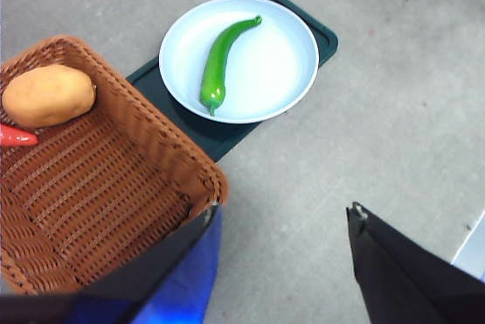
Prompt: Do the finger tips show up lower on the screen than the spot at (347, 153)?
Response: Yes.

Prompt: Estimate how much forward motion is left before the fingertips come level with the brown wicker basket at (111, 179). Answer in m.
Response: About 0.277 meters, forward only.

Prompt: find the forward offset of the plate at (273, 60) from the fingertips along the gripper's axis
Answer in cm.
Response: I'd say 42.0 centimeters.

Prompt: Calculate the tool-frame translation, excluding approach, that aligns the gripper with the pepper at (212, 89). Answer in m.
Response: Move 0.088 meters to the left and 0.043 meters down.

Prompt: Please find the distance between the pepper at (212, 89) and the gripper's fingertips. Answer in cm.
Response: Distance is 36.5 centimeters.

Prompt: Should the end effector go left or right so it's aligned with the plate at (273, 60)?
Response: Left.

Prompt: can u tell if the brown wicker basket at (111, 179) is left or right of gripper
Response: Should be left.

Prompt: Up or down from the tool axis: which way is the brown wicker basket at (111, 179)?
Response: You'd move down.

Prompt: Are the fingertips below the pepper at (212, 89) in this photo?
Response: Yes.

